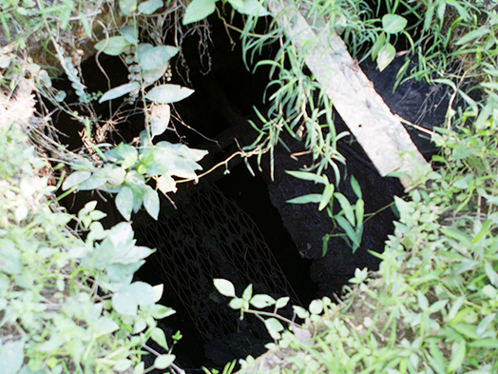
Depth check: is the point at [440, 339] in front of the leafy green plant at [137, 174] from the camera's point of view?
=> yes
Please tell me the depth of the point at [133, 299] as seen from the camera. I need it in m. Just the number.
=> 0.949
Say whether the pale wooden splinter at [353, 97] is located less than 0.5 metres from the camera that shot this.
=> no
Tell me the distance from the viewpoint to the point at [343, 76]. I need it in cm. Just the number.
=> 109.2
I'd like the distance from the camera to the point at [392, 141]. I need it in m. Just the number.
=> 1.078
